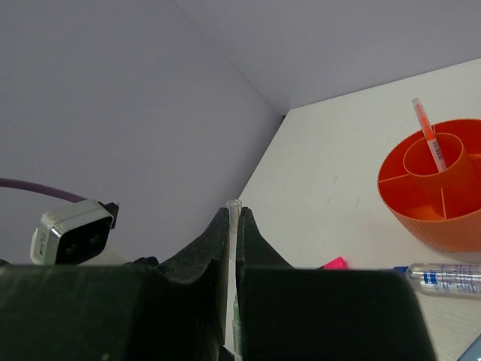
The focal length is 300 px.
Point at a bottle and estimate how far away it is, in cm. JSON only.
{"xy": [433, 278], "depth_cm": 33.9}
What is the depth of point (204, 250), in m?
0.090
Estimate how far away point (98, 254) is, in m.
0.230
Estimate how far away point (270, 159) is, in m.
0.830
